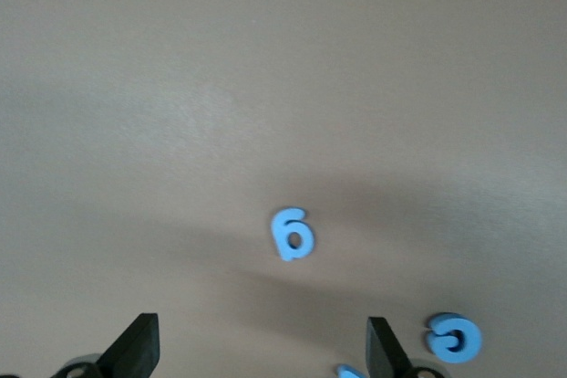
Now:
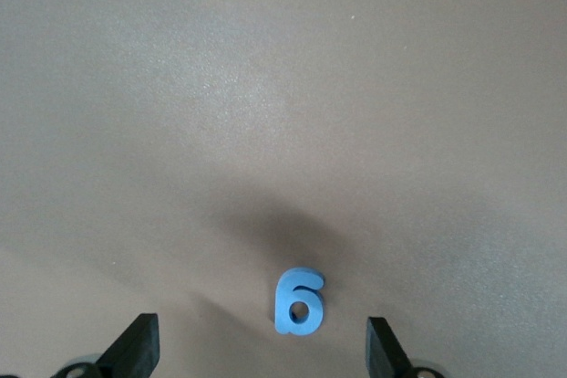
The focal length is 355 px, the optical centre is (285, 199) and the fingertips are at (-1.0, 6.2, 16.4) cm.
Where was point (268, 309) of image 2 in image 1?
[268, 244]
